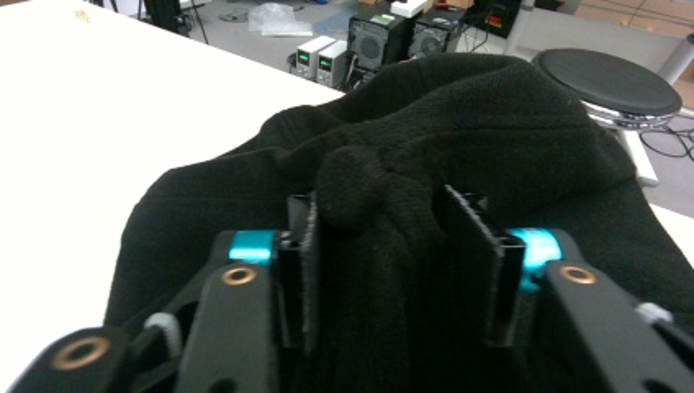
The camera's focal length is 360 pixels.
[INFO] more distant: pixel (218, 30) or pixel (151, 92): Pixel (218, 30).
[INFO] less depth (pixel (125, 179) vs pixel (128, 49)): Pixel (125, 179).
[INFO] camera-nearest of pixel (223, 143) and pixel (663, 53): Pixel (223, 143).
